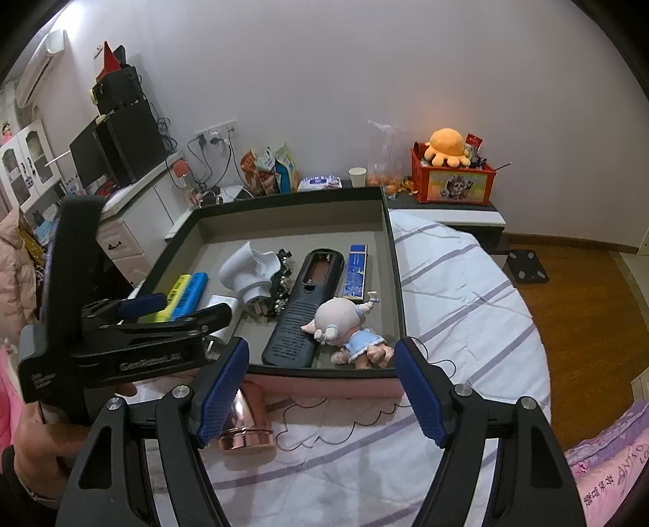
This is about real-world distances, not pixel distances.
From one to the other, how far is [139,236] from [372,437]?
111.1 cm

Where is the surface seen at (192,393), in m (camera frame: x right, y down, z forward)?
(-0.044, 0.040, 0.072)

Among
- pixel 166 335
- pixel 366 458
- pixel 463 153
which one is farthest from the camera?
pixel 463 153

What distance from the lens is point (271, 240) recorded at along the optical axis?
341 mm

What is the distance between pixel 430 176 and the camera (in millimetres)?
820

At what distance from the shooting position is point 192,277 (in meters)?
0.297

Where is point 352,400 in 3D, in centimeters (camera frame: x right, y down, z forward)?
(2.6, 9.9, 18.4)

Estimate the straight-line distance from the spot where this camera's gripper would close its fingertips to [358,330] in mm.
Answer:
77

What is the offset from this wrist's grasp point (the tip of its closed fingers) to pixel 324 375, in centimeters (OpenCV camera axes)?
(0.2, 2.6, 2.4)

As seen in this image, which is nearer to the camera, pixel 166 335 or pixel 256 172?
pixel 166 335

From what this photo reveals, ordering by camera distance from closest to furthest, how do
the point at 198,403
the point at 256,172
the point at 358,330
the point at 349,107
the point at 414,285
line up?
the point at 198,403 < the point at 358,330 < the point at 414,285 < the point at 349,107 < the point at 256,172

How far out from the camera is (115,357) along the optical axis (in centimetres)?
9.1

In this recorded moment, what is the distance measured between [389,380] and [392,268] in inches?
4.20

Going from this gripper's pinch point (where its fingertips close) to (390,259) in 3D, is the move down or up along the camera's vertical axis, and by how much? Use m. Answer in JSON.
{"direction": "up", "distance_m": 0.054}

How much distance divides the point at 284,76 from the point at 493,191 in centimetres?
112.9

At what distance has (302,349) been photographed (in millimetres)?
209

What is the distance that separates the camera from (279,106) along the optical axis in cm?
89.1

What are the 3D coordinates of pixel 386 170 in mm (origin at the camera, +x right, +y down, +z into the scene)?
(280, -452, 964)

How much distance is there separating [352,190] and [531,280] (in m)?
1.295

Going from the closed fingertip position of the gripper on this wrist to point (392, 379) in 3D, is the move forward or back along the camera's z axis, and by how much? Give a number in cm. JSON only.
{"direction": "forward", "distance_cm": 2.0}

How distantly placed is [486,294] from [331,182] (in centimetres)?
95.9

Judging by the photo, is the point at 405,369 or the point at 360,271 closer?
the point at 405,369

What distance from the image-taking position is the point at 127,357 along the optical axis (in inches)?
3.81

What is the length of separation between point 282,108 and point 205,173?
1.760ft

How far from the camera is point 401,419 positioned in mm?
164

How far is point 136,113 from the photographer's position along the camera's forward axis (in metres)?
0.732

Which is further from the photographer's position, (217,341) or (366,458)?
(217,341)
